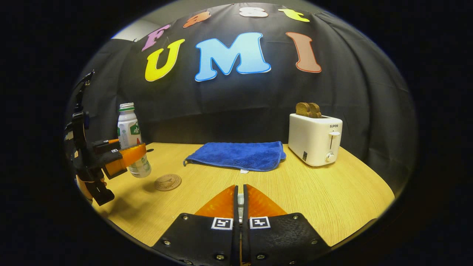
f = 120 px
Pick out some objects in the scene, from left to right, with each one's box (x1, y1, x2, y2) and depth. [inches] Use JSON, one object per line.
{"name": "round wooden coaster", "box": [154, 174, 181, 191], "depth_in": 11.0}
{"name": "blue towel", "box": [183, 141, 286, 171], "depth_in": 14.9}
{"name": "blue letter M", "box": [195, 33, 271, 82], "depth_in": 18.8}
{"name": "white toaster", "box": [288, 113, 342, 166], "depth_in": 11.3}

